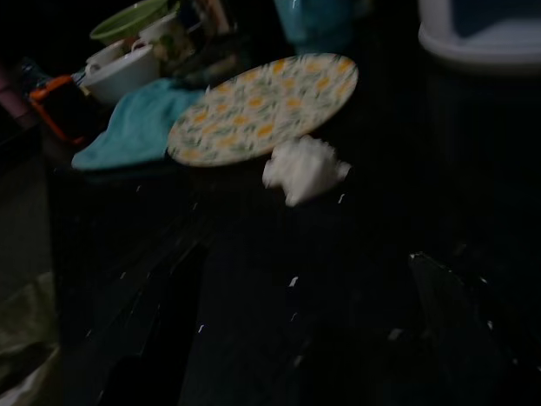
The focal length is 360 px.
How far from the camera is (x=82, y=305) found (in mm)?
245

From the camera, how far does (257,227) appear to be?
0.234m

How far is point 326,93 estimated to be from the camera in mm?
325

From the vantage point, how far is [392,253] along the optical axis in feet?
0.595

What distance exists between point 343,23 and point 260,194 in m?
0.268

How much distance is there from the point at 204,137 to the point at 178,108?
10.2cm

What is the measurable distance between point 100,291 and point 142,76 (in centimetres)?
36.6

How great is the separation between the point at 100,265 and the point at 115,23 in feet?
1.862

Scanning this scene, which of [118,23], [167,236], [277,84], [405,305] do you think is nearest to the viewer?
[405,305]

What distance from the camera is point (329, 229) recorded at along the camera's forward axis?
0.686 feet

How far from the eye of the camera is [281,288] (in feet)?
0.621

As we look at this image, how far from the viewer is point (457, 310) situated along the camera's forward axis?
3.21 inches

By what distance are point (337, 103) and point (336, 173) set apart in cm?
9.1

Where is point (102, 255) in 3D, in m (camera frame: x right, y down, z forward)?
(-0.130, 0.040, 0.279)

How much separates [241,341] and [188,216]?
124mm

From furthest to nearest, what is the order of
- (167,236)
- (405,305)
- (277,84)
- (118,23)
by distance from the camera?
1. (118,23)
2. (277,84)
3. (167,236)
4. (405,305)

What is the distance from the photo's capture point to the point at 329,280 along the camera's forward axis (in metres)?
0.182

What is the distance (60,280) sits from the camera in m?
0.276

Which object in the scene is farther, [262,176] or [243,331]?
[262,176]

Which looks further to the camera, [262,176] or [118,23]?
[118,23]

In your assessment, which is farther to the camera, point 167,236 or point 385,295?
point 167,236

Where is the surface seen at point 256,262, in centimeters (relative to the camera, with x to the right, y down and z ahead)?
(-0.8, 3.5, 21.0)

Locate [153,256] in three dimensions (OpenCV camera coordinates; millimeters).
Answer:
(-82, 38, 252)
